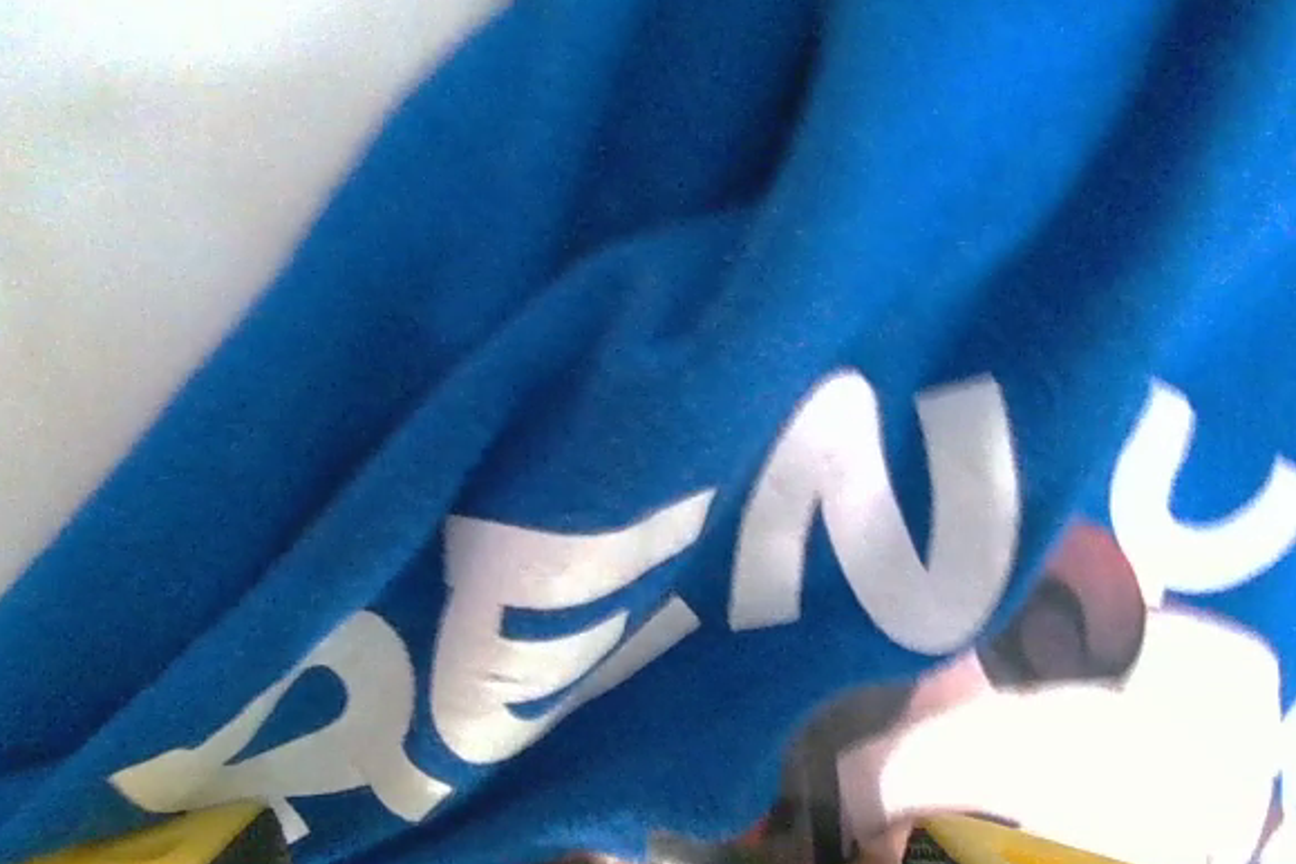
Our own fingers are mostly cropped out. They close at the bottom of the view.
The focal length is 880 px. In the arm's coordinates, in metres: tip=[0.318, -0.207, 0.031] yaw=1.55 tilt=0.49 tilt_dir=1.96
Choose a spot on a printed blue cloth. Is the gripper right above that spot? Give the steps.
Printed blue cloth: pixel (621, 437)
Spot straight below the gripper: (590, 854)
Error right in the image ≈ -0.001 m
Error up in the image ≈ 0.046 m
Image right, in the arm's axes = (cos(yaw), sin(yaw)) = (cos(1.55), sin(1.55)) = (0.021, 1.000)
Image up, in the arm's axes = (-sin(yaw), cos(yaw)) = (-1.000, 0.021)
Move = error right × image right + error up × image up = -0.001 × (0.021, 1.000) + 0.046 × (-1.000, 0.021) = (-0.046, 0.000) m
Goal = tip + move = (0.318, -0.207) + (-0.046, 0.000) = (0.272, -0.207) m
Length of the move = √((-0.046)² + 0.000²) = 0.046 m
Lined up (within 0.02 m)? 0.046 ≥ 0.02, so no
